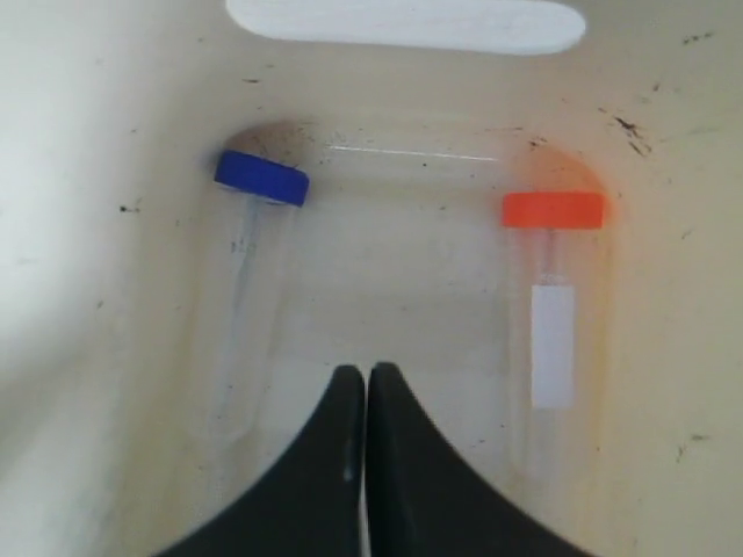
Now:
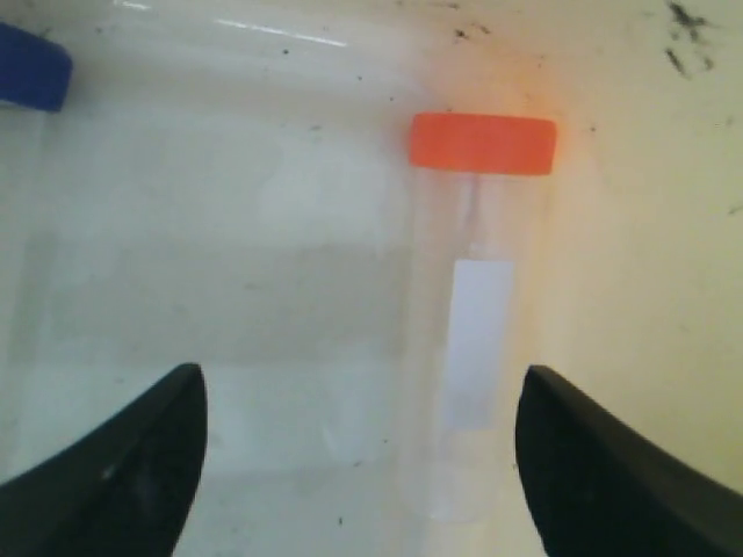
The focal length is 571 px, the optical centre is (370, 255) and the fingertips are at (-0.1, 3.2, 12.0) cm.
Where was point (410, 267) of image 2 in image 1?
[505, 294]
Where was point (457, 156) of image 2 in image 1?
[532, 219]
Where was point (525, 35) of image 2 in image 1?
[566, 141]
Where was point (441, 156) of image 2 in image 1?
[521, 219]
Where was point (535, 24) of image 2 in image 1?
[568, 135]
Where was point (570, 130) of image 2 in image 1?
[611, 198]
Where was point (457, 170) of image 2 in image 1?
[532, 227]
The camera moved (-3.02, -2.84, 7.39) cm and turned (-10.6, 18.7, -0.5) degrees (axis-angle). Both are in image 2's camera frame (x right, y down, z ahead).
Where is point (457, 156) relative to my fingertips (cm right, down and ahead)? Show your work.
Same point in image 1: (532, 219)
Lens distortion: small
Corrected for the turn = (532, 219) rotated by (10.6, -18.7, 0.5) degrees = (344, 114)
Parallax in x = 344 − 457 = -113 px
Pixels from centre = 344 − 370 = -26 px
Depth = (focal length × move right − pixels from centre × move ahead) / parallax = (571 × (-3.02) − (-26) × 7.39) / (-113) = (-1724.42 − (-192.14)) / (-113) = -1532.28 / (-113) = 13.6 cm
Right of the camera = (x − centre x) × depth / focal length = (457 − 370) × 13.6 / 571 = 2.1 cm
Down from the camera = (y − centre y) × depth / focal length = (156 − 255) × 13.6 / 571 = -2.4 cm
Offset = (right, down, depth) − fingertips = (2.1, -2.4, 13.6) − (-0.1, 3.2, 12.0) = (2.2, -5.6, 1.6) cm
Is that point where the fingertips would close? no
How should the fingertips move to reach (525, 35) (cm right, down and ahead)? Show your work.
Same point in image 1: (566, 141)
Lens distortion: small
Corrected for the turn = (566, 141) rotated by (10.6, -18.7, 0.5) degrees = (378, 36)
Parallax in x = 378 − 525 = -147 px
Pixels from centre = 378 − 370 = 8 px
Depth = (focal length × move right − pixels from centre × move ahead) / parallax = (571 × (-3.02) − 8 × 7.39) / (-147) = (-1724.42 − 59.12) / (-147) = -1783.54 / (-147) = 12.1 cm
Right of the camera = (x − centre x) × depth / focal length = (525 − 370) × 12.1 / 571 = 3.3 cm
Down from the camera = (y − centre y) × depth / focal length = (35 − 255) × 12.1 / 571 = -4.7 cm
Offset = (right, down, depth) − fingertips = (3.3, -4.7, 12.1) − (-0.1, 3.2, 12.0) = (3.4, -7.9, 0.1) cm
Is that point where the fingertips would close? no
